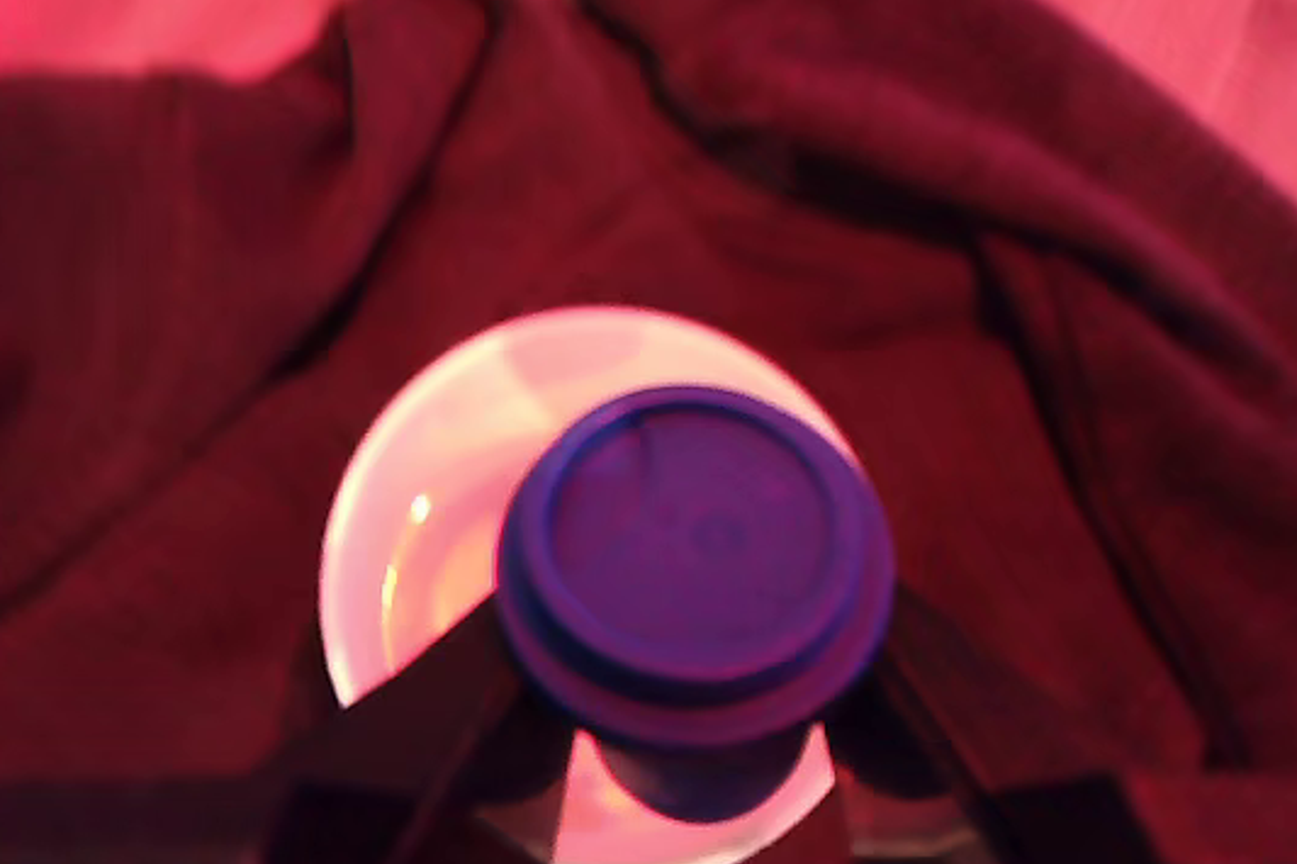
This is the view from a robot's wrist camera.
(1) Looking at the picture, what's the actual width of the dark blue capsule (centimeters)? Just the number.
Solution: 3.1
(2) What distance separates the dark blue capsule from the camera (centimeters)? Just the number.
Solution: 8.9
